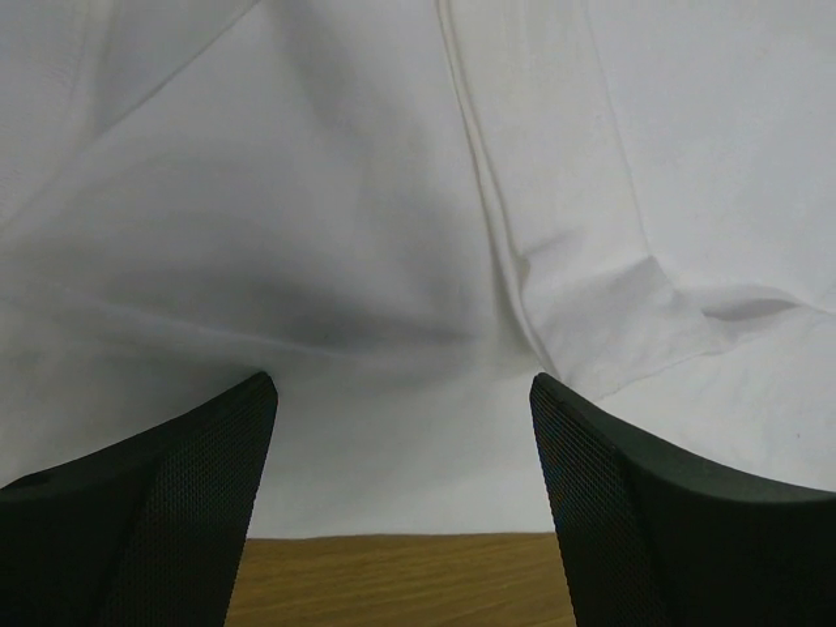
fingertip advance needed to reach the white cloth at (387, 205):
1.5 inches
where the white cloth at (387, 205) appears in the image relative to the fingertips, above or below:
above
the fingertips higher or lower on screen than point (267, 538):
higher
